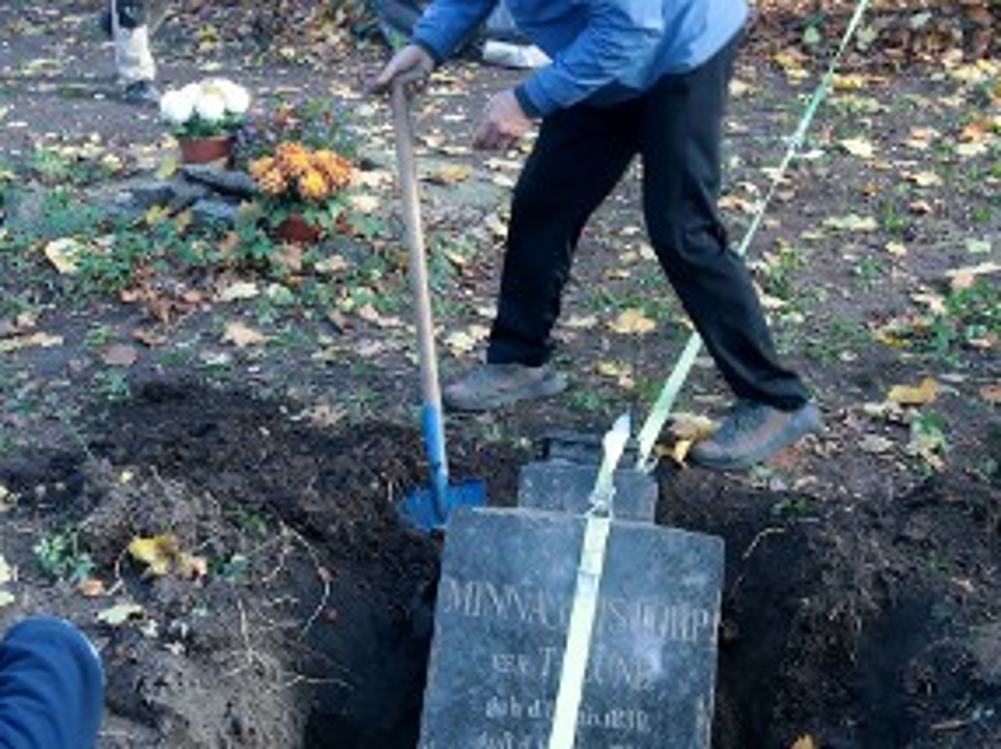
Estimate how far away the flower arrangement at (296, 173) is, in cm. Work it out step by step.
Edge pixels: (248, 169), (354, 178)
Real span ≈ 38.9 cm
Apparent span = √((354 − 248)² + (178 − 169)²) = 106 px
Focal length ≈ 1590 px
Distance = focal length × real span ÷ apparent span = 1590 × 38.9 ÷ 106 = 583.5 cm
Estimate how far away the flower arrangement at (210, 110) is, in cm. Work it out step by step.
Edge pixels: (158, 110), (251, 104)
Real span ≈ 35.7 cm
Apparent span = √((251 − 158)² + (110 − 104)²) = 93 px
Distance = focal length × real span ÷ apparent span = 1590 × 35.7 ÷ 93 = 610.4 cm
